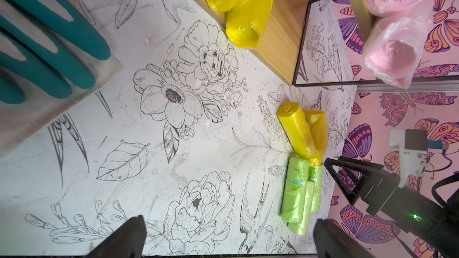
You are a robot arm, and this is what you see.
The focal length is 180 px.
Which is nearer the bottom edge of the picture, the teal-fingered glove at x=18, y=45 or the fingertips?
The fingertips
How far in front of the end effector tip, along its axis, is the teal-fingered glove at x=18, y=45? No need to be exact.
0.07 metres
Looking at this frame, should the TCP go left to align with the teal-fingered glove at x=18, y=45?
Yes
